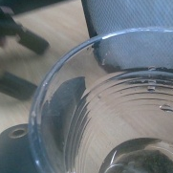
point [10, 34] vs point [29, 99] nearer camera	point [29, 99]
lens-to-point [10, 23] distance	0.289 m
viewer distance to point [14, 59]	0.325 m
point [6, 58] distance from viewpoint	0.332 m
line length point [23, 43] to point [20, 53]	0.027 m
Euclidean distance point [6, 58] to point [10, 34]	0.052 m
